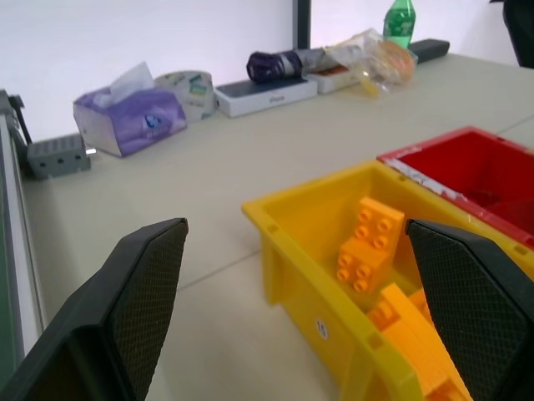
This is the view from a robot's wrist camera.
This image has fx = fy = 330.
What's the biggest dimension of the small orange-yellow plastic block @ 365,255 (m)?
0.063

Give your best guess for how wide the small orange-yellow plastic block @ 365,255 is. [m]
0.032

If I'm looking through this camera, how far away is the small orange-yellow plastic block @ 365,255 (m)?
0.237

